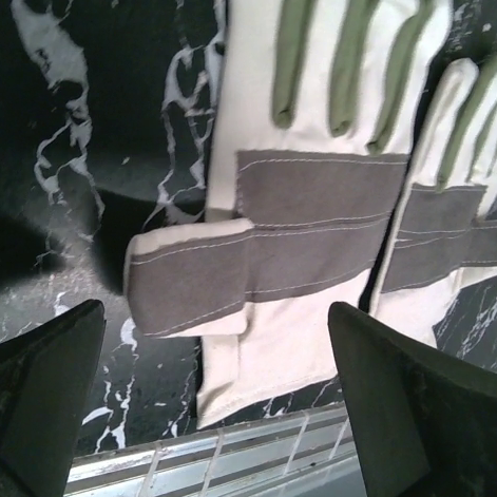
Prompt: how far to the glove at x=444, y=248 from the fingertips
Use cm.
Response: About 23.6 cm.

